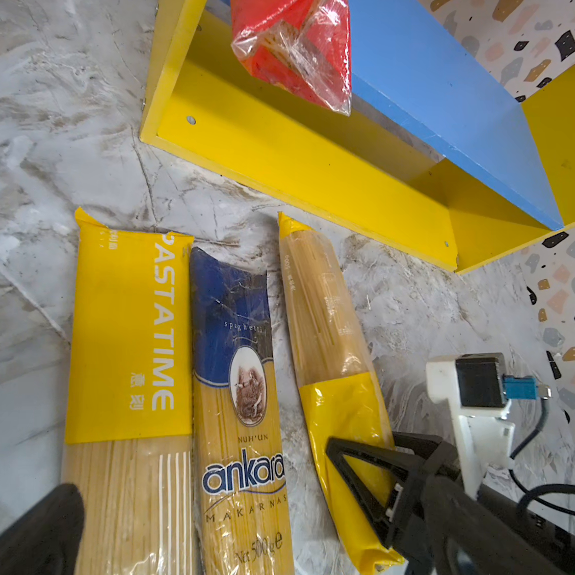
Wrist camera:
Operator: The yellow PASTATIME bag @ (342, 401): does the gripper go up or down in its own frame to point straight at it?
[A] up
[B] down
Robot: B
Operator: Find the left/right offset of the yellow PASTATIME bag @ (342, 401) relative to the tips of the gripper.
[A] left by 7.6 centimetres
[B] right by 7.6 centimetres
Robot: B
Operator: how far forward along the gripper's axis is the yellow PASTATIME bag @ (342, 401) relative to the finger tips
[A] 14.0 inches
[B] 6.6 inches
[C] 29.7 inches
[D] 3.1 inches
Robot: B
